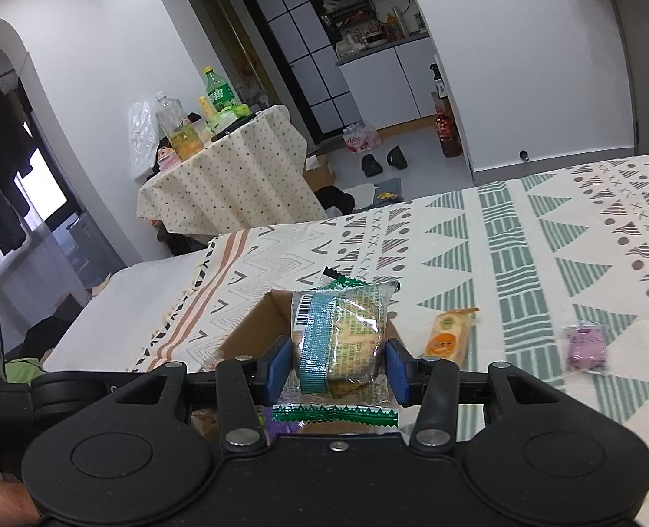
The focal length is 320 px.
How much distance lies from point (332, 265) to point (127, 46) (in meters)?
1.861

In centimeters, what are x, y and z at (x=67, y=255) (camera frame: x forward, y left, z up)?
(209.4, 217.7, 7.0)

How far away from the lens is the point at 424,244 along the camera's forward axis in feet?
1.602

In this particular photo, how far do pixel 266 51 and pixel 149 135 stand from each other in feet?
6.412

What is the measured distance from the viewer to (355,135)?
8.069ft

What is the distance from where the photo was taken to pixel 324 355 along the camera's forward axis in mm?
129

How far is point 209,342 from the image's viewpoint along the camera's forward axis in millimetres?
529

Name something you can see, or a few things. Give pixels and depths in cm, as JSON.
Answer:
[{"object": "green-edged biscuit pack", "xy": [343, 336], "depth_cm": 13.2}]

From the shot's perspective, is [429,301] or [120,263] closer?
[429,301]

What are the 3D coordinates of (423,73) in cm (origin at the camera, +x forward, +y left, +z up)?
(214.7, -75.8, 150.0)

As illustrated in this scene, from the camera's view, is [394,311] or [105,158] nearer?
[394,311]

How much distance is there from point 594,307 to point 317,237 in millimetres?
522

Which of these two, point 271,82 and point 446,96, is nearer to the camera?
point 446,96

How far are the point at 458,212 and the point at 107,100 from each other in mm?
1880

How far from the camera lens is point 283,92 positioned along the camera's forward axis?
10.020ft

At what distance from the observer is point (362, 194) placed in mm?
1872

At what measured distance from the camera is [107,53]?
4.099 ft

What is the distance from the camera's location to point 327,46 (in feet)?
8.651
